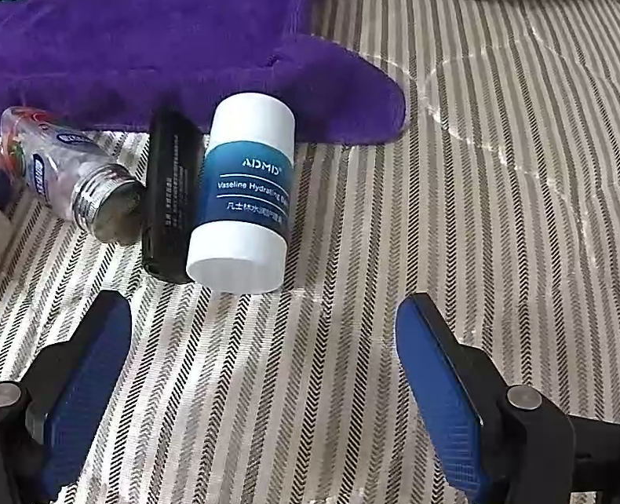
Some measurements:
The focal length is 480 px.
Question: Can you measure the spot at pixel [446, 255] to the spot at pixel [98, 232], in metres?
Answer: 0.142 metres

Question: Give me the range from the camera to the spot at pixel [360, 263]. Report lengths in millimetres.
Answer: 193 millimetres

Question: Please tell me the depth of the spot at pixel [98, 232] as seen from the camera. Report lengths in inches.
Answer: 7.2 inches

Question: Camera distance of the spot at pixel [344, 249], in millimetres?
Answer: 196 millimetres

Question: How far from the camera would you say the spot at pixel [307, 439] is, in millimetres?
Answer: 162 millimetres

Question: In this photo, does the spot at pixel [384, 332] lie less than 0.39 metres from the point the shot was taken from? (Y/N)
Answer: Y

